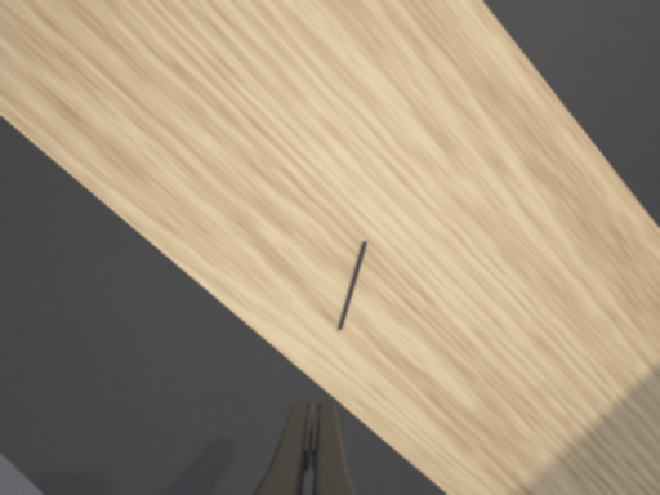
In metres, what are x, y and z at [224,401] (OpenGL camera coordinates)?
(-0.074, -0.109, -0.266)

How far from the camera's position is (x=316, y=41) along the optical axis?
0.195 meters

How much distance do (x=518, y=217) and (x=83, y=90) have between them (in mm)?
254

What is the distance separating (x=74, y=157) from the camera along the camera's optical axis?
216 millimetres

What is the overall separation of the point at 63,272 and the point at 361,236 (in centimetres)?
18.9

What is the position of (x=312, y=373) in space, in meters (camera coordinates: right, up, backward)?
(-0.012, -0.086, -0.257)

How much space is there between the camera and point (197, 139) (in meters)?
0.211

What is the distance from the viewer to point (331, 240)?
0.227 meters

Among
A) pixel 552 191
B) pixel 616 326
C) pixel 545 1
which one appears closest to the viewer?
pixel 545 1

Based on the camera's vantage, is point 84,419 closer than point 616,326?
No

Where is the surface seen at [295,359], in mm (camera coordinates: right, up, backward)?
(-23, -75, -254)

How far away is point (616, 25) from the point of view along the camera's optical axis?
0.622 feet

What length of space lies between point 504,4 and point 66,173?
25.5 cm

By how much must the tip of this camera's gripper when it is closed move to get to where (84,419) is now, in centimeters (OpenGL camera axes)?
(-17.2, -5.5, -11.3)

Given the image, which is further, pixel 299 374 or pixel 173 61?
pixel 299 374

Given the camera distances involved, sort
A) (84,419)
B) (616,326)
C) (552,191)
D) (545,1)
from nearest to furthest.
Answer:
(545,1) < (552,191) < (616,326) < (84,419)

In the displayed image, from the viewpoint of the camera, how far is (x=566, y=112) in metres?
0.202

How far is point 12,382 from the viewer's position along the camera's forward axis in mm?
266

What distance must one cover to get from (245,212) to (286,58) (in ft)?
0.284

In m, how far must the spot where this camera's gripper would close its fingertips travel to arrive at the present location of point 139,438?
0.192

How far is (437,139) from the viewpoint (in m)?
0.208

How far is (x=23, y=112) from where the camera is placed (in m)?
0.209

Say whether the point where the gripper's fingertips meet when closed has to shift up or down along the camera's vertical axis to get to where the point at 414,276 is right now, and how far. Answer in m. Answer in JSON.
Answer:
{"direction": "up", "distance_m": 0.052}

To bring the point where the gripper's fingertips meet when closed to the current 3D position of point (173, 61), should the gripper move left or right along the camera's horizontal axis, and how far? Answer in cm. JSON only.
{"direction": "left", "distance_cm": 7.6}

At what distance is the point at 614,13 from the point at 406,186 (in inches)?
5.13

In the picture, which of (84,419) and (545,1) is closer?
(545,1)

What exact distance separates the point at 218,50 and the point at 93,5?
66 mm
